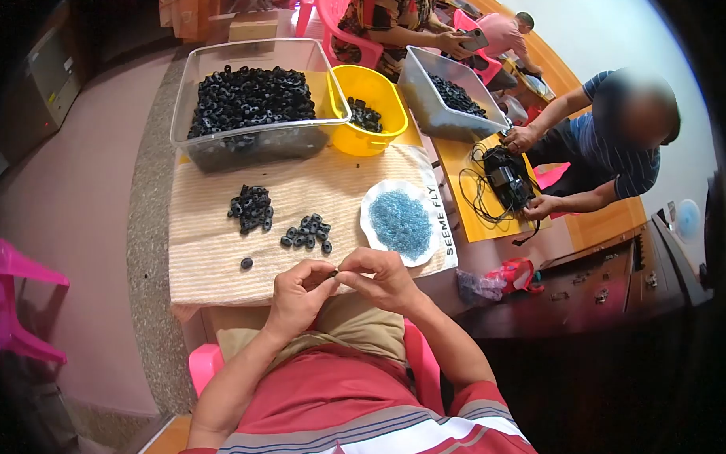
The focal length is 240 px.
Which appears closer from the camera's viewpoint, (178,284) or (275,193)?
(178,284)

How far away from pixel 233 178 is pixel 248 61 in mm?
1293

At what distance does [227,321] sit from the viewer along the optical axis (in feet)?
1.25

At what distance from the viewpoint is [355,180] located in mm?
513

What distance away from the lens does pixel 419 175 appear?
57.7cm

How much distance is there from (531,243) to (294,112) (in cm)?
178.2

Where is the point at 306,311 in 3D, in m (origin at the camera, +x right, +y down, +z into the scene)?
(-0.076, 0.115, 0.309)

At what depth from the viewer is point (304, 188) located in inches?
18.05

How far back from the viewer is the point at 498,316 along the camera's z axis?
108.9 centimetres

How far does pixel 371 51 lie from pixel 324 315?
95.1 cm

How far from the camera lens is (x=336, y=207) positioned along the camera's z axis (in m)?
0.47

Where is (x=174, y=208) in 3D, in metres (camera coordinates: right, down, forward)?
(-0.354, -0.036, 0.356)

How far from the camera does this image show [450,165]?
2.160 ft

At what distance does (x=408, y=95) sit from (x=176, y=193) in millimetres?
659

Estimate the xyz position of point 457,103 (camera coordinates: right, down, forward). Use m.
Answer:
(0.279, -0.361, 0.612)

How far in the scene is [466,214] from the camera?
0.60 metres

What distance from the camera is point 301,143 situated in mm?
420

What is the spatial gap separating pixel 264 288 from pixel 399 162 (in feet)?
1.35

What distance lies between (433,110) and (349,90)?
0.748 feet
